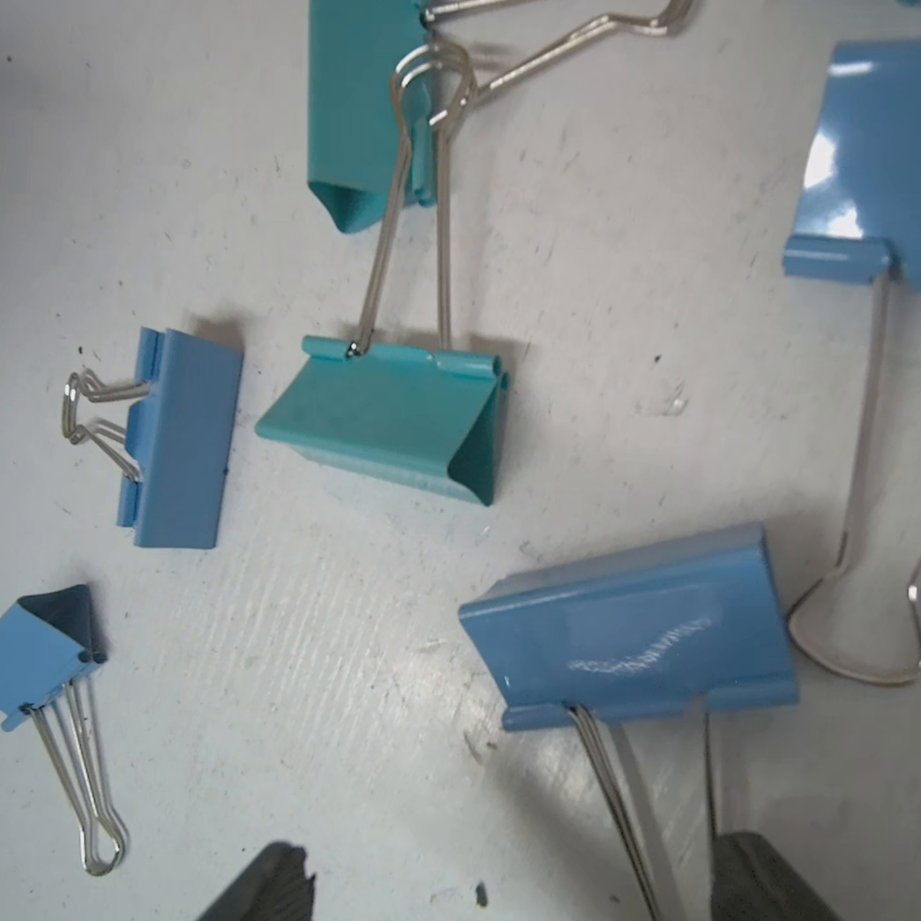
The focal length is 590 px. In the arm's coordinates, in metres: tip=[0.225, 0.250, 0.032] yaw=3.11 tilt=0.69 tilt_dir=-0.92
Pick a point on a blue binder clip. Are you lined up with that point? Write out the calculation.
Blue binder clip: at (38, 653)
Spot straight below the gripper: (537, 816)
Error right in the picture: about -0.154 m
Error up in the picture: about 0.017 m
Picture right, in the arm's axes = (cos(yaw), sin(yaw)) = (cos(3.11), sin(3.11)) = (-1.000, 0.032)
Picture up, in the arm's axes = (-sin(yaw), cos(yaw)) = (-0.032, -1.000)
Move = error right * picture right + error up * picture up = -0.154 * (-1.000, 0.032) + 0.017 * (-0.032, -1.000) = (0.153, -0.022) m
New position = tip + move = (0.225, 0.250) + (0.153, -0.022) = (0.378, 0.228) m
Length of the move = sqrt(0.153^2 + (-0.022)^2) = 0.155 m
Lined up (within 0.02 m)? 0.155 >= 0.02, so no
